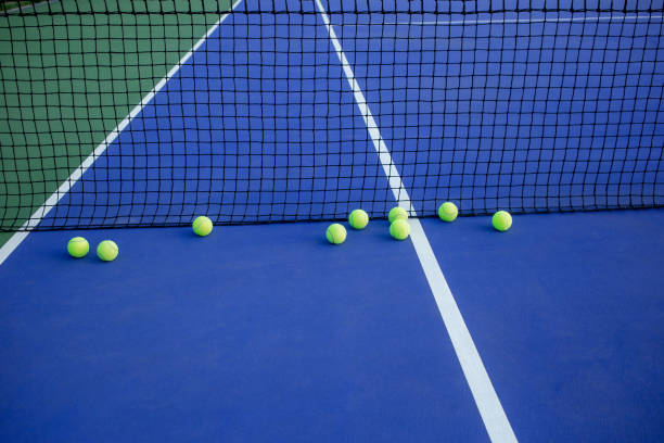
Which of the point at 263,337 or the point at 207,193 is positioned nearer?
the point at 263,337

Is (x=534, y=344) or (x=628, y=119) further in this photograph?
(x=628, y=119)

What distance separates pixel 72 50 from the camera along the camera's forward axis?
9336 millimetres

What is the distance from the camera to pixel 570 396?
122 inches

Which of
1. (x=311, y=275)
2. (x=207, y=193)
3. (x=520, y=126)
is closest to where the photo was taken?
(x=311, y=275)

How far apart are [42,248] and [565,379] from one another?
3858 mm

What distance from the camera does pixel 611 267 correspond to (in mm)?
4184

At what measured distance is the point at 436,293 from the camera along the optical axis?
12.9 ft

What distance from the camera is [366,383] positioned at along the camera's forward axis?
10.5 ft

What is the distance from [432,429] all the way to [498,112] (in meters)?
4.91

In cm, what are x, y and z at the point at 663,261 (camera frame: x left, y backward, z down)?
(-248, -423, 30)

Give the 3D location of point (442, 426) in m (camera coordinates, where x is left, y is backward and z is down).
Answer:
(-0.57, -2.93, 1.06)

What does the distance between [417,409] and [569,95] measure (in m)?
5.68

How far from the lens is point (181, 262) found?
428 centimetres

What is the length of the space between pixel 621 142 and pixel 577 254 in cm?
242

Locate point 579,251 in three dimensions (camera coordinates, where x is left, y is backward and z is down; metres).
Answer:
(-1.92, -4.39, 0.23)

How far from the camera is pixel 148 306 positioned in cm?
382

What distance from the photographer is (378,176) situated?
547 cm

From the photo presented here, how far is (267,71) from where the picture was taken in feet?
27.6

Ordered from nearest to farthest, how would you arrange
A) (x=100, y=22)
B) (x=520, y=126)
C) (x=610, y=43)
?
(x=520, y=126)
(x=610, y=43)
(x=100, y=22)

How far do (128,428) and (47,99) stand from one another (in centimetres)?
561

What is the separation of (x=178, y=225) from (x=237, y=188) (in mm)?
805

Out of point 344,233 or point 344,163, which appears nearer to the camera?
point 344,233
